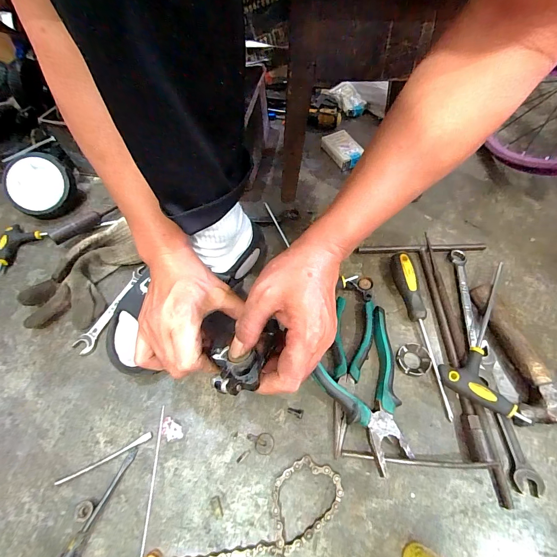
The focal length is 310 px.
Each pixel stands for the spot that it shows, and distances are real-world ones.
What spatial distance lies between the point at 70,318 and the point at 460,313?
55.4 cm

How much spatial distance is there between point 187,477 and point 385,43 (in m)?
0.533

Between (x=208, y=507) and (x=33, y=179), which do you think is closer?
(x=208, y=507)

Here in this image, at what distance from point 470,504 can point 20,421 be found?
52.2 cm

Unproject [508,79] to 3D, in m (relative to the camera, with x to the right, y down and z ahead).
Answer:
(0.169, -0.146, 0.225)

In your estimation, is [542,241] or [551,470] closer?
[551,470]

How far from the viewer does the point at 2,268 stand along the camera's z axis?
48.5 cm

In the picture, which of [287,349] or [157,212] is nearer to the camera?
[287,349]

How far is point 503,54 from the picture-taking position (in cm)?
22.0

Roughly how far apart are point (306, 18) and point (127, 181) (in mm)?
255

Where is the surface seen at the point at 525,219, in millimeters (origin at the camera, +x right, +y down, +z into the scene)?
(415, -100, 515)

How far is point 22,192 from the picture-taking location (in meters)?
0.520

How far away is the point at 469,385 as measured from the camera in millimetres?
340

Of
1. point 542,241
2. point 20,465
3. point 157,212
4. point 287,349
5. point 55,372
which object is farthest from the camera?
point 542,241

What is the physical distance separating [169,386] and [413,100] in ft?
1.329

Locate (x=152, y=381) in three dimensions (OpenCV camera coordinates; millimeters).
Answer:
(-164, 134, 398)

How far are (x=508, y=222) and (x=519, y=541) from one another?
17.16 inches

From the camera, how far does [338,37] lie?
1.123 feet

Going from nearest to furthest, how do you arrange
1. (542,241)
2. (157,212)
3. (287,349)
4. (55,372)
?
(287,349)
(157,212)
(55,372)
(542,241)

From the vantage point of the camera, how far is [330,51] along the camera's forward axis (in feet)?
1.155

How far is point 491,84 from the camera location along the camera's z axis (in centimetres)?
22.8

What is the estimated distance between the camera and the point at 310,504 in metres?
0.324

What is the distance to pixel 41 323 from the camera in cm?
42.9
